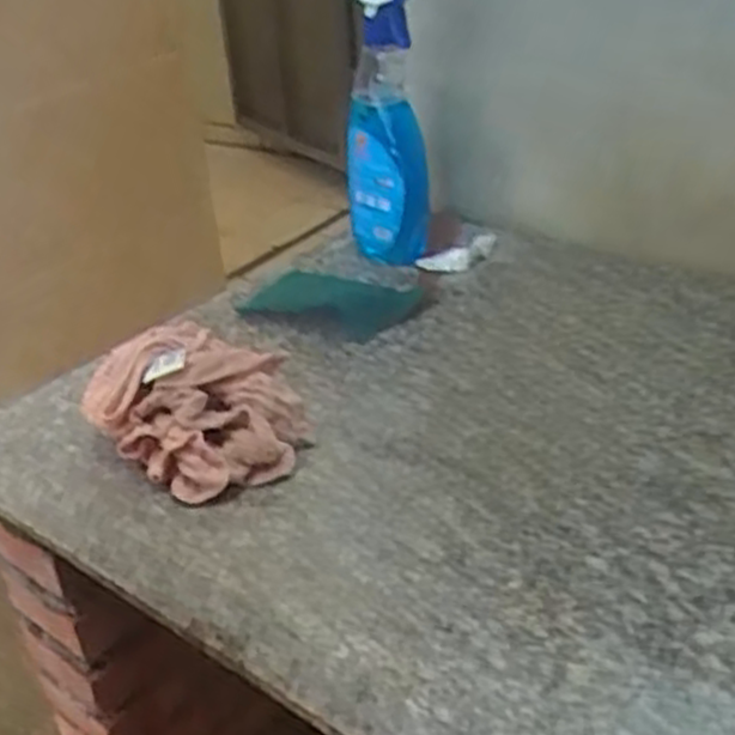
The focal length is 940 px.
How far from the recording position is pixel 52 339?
170.4cm

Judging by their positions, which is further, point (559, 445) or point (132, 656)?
point (132, 656)

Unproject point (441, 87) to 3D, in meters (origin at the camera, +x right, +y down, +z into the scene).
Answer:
(0.072, -0.279, 0.964)

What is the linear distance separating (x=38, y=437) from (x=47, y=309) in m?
1.118

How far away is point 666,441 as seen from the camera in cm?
62.4

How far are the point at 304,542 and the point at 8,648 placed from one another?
96.5cm

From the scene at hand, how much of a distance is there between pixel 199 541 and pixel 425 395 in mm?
215

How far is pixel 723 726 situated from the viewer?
1.404 feet

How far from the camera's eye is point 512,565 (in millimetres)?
519

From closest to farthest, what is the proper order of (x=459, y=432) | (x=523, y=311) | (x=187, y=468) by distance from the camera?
(x=187, y=468) < (x=459, y=432) < (x=523, y=311)

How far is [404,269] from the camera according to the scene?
2.871 ft

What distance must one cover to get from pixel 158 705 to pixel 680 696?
0.453 m

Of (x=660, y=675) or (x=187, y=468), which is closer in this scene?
(x=660, y=675)

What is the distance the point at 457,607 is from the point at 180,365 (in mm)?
225

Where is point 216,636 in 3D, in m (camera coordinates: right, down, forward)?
(-0.082, 0.145, 0.498)

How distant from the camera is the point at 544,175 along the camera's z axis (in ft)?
3.255

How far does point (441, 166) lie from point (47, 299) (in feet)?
3.078

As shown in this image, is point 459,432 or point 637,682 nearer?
point 637,682

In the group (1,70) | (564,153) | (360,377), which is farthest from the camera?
(1,70)

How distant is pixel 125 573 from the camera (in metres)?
0.539

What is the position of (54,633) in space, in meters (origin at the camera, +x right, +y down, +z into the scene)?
(-0.241, 0.206, 0.701)

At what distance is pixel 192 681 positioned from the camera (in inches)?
29.48

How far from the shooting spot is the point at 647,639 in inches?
18.65
